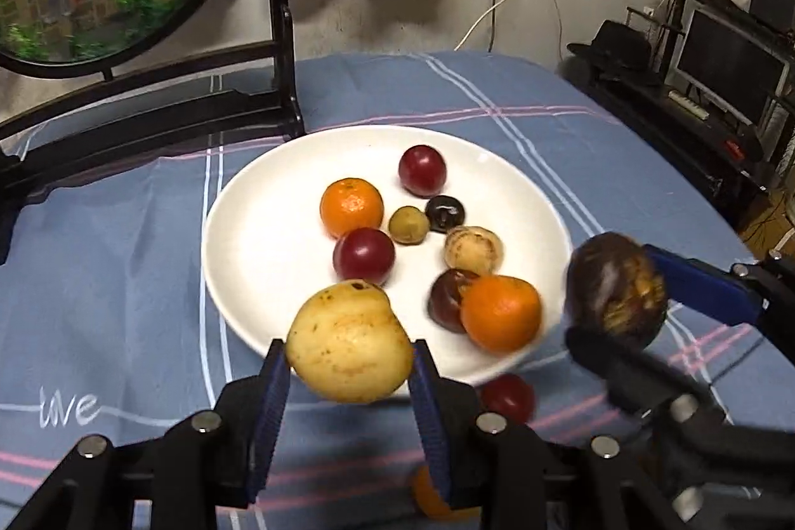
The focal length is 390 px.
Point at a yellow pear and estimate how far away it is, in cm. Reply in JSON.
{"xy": [348, 348], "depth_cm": 10.2}
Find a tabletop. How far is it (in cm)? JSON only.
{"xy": [30, 291], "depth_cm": 24.9}
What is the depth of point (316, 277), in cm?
26.1
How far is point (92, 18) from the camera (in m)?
0.24
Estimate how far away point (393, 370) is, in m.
0.10
